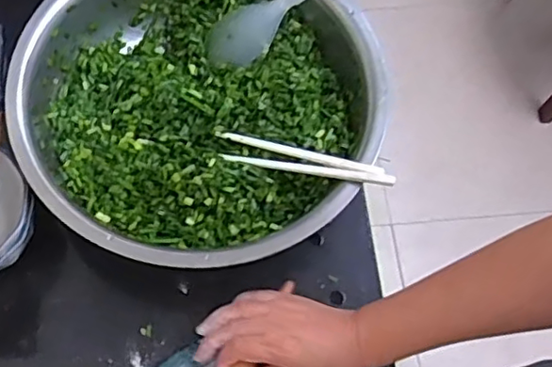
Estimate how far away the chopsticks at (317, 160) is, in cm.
54.3
